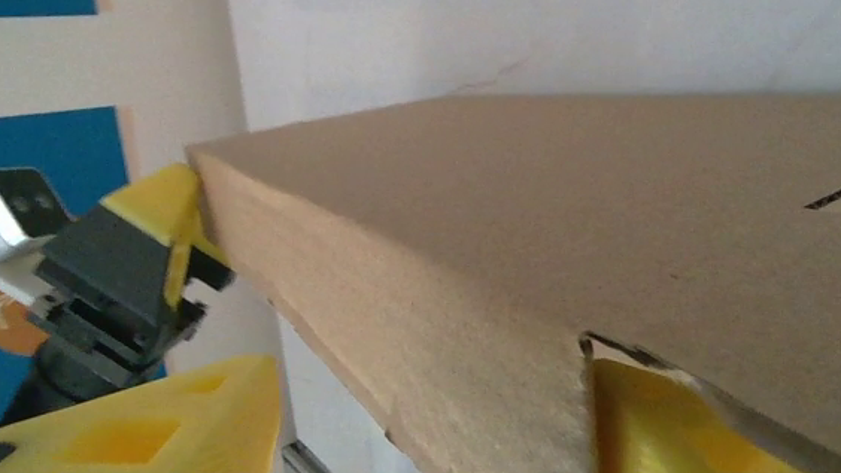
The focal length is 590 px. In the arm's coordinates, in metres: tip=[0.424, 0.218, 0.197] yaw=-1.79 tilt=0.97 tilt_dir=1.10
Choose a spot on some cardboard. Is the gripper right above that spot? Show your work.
Cardboard: at (446, 243)
Where the gripper would land: (473, 363)
Error right in the image ≈ -0.019 m
Error up in the image ≈ 0.013 m
Image right, in the arm's axes = (cos(yaw), sin(yaw)) = (cos(-1.79), sin(-1.79)) = (-0.217, -0.976)
Image up, in the arm's axes = (-sin(yaw), cos(yaw)) = (0.976, -0.217)
Move = error right · image right + error up · image up = -0.019 · (-0.217, -0.976) + 0.013 · (0.976, -0.217) = (0.017, 0.016) m
New position = tip + move = (0.424, 0.218) + (0.017, 0.016) = (0.441, 0.234) m
Distance to move = √(0.017² + 0.016²) = 0.023 m
Lined up (within 0.02 m)? 0.023 ≥ 0.02, so no
